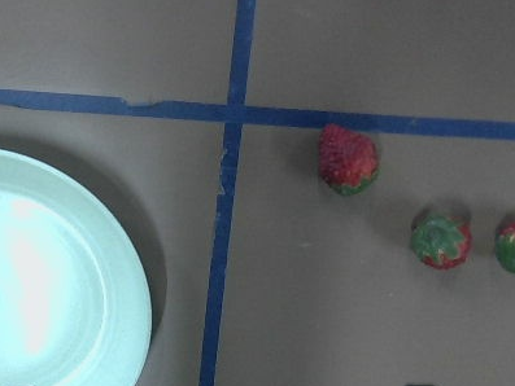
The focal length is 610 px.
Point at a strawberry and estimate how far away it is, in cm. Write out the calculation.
Location: (349, 161)
Edges: (348, 130), (348, 194)
Size in pixels = 194 - 130 = 64 px
Real size ≈ 3.5 cm
Distance = focal length · real size / size in pixels = 610 · 3.5 / 64 = 33.4 cm
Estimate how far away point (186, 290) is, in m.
0.375
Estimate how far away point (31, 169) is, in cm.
32.9
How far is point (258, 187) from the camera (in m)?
0.353
